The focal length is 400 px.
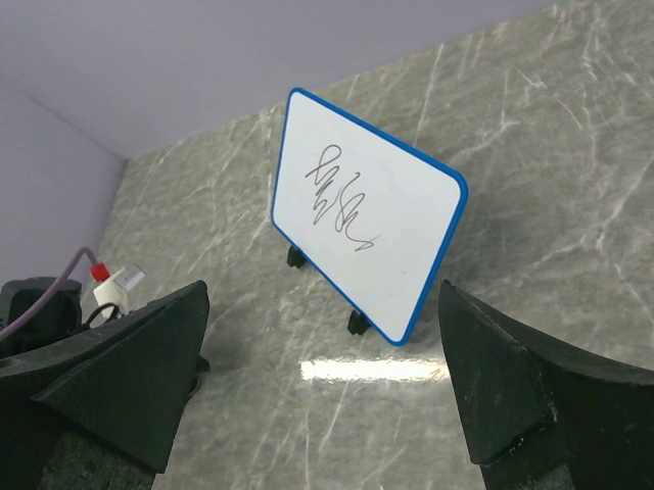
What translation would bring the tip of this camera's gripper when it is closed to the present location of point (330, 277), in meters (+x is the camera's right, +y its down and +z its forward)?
(-0.001, 0.026, 0.378)

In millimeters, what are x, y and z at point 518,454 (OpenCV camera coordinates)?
(39, 45, 84)

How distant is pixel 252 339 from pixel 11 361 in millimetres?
521

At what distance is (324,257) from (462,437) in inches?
10.29

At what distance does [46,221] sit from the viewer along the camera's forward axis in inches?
32.78

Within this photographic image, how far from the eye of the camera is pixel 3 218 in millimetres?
767

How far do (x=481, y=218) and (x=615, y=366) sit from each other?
437 mm

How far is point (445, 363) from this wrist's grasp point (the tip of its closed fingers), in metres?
0.339

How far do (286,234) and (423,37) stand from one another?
38.6cm

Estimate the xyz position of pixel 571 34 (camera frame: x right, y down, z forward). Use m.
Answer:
(0.321, -0.284, 0.538)

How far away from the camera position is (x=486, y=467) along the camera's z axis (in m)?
0.101

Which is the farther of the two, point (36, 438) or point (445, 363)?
point (445, 363)

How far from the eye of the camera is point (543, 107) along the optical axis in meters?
0.513

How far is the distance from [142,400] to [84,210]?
0.967m

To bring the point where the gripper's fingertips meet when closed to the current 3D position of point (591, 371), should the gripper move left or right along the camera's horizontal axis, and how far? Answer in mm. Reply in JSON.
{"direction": "right", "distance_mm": 51}

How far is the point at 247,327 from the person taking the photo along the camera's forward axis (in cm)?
59.5

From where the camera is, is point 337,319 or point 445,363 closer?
point 445,363

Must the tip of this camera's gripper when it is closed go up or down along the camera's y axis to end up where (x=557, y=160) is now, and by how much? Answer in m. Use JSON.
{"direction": "up", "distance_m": 0.117}

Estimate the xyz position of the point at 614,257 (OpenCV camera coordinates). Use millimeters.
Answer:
(286, 15, 406)

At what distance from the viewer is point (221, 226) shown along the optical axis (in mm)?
718

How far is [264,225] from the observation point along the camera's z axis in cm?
66.6

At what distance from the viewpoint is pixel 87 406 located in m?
0.079

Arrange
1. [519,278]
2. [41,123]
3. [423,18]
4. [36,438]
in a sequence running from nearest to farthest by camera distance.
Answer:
[36,438]
[519,278]
[423,18]
[41,123]

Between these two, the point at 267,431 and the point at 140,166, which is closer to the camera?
the point at 267,431

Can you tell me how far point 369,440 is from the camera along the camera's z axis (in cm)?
44.7

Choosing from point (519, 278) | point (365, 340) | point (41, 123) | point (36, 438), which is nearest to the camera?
point (36, 438)

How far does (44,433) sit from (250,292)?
0.560 metres
